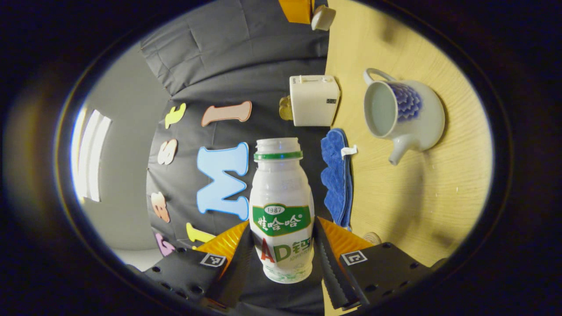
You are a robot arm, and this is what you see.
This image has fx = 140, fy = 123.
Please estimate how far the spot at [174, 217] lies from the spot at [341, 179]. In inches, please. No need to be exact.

Close to 37 inches.

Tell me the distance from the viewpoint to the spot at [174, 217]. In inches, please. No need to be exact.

The depth is 24 inches.

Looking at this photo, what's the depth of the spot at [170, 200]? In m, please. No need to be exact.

0.65 metres, roughly.

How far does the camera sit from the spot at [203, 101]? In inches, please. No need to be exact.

Somewhere near 31 inches.

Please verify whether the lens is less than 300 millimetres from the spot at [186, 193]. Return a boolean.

False

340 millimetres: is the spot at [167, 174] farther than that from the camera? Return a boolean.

True

